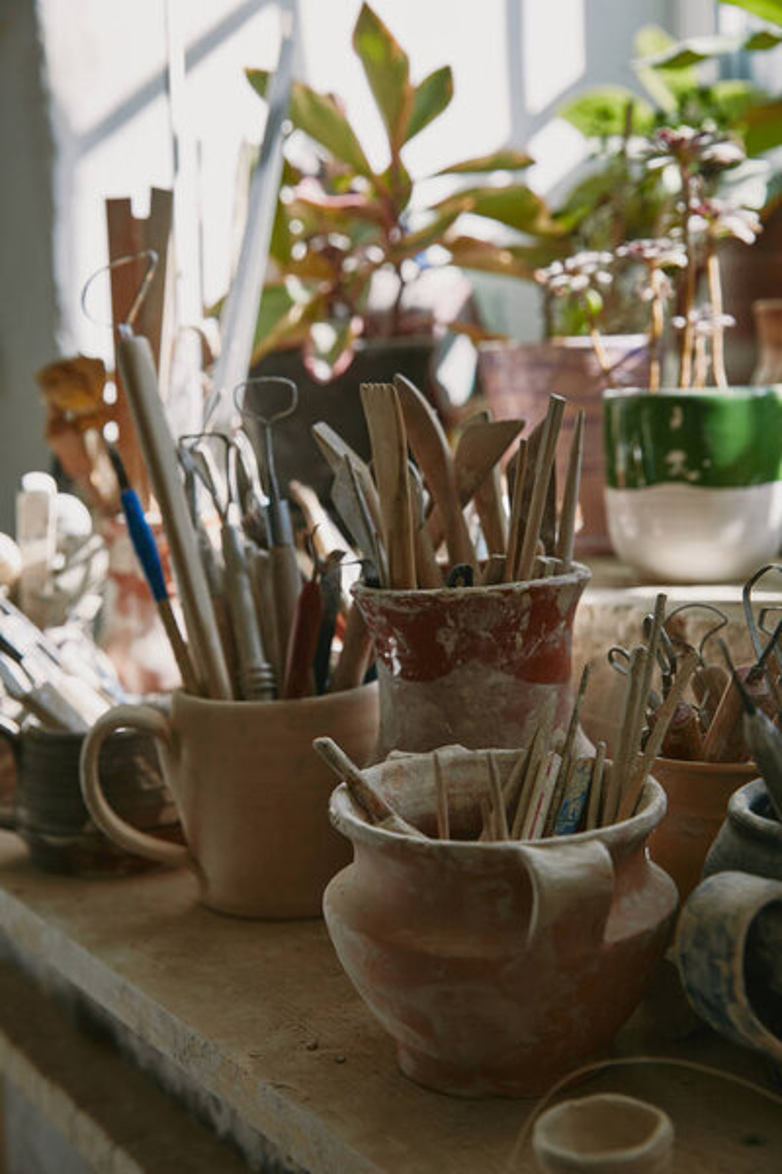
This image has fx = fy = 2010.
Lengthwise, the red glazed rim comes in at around 9.3 centimetres.
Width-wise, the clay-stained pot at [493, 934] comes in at 11.4 centimetres.
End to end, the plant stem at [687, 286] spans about 10.5 centimetres.
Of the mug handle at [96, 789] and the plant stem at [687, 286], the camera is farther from the plant stem.
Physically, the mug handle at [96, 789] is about 6.4 centimetres in length.
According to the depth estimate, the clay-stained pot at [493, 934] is 66.1 centimetres from the camera.
